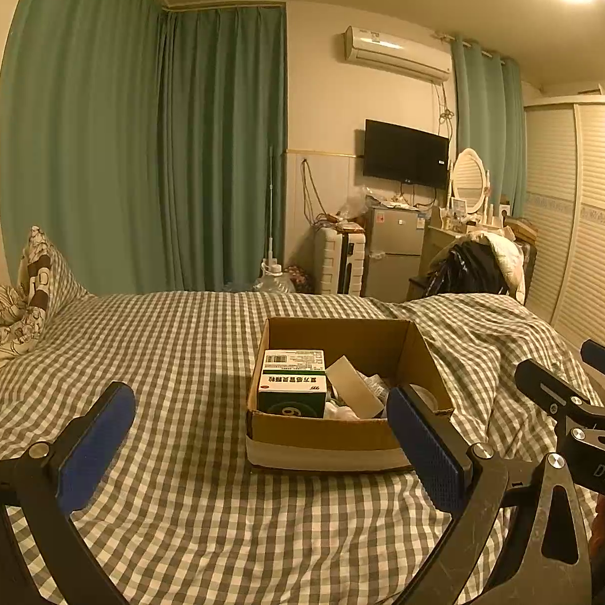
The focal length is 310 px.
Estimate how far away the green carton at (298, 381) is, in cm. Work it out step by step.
Actual span ≈ 7.6 cm
Endpoints: (258, 379), (326, 384)
Span in pixels = √((326 − 258)² + (384 − 379)²) = 68 px
Distance from the camera = focal length × actual span ÷ span in pixels = 310 × 7.6 ÷ 68 = 34.6 cm
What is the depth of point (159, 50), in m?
1.653
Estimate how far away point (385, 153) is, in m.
1.935
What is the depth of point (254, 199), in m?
2.204
